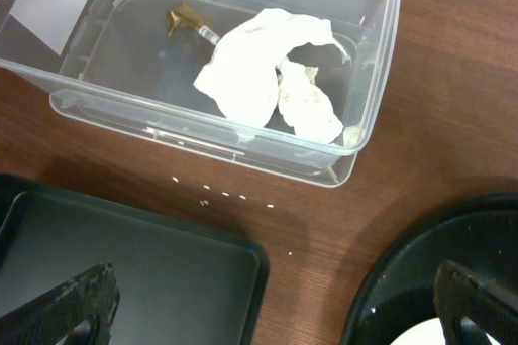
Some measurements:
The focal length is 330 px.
[INFO] the shallow black tray at pixel x=38, y=230 approach depth from the gripper tips: 184 millimetres.
[INFO] lateral move to align with the shallow black tray at pixel x=38, y=230: Left by 233 millimetres.
